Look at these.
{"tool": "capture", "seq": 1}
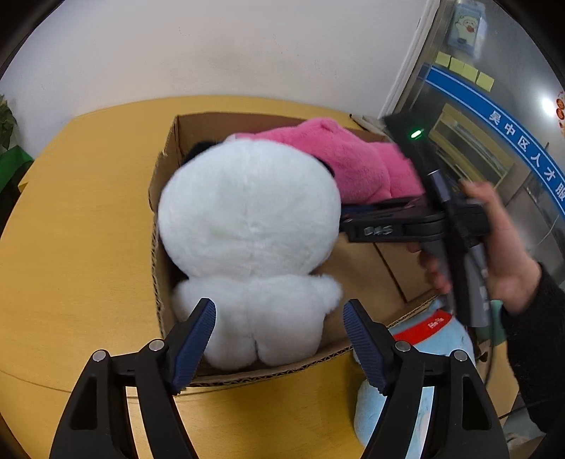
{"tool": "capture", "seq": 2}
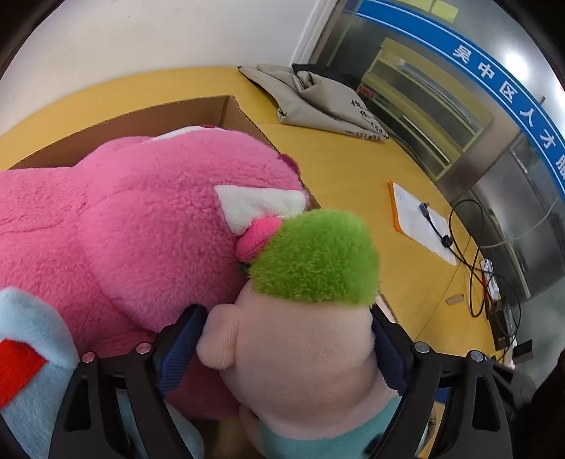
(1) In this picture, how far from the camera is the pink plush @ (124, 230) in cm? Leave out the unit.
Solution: 7.6
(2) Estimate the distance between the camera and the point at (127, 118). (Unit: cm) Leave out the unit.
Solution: 14.8
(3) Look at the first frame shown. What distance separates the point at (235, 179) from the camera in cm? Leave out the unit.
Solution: 14.4
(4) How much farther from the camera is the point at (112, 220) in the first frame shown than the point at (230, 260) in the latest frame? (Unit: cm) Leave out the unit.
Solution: 13.6
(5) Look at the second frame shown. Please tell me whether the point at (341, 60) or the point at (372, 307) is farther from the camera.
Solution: point at (341, 60)
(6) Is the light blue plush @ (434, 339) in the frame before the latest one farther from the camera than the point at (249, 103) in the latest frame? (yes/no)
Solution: No.
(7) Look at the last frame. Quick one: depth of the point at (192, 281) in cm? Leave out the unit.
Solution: 9.1
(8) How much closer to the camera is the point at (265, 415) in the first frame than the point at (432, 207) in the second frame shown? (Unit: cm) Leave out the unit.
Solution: 25.5
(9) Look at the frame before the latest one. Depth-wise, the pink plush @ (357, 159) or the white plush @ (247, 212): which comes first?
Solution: white plush
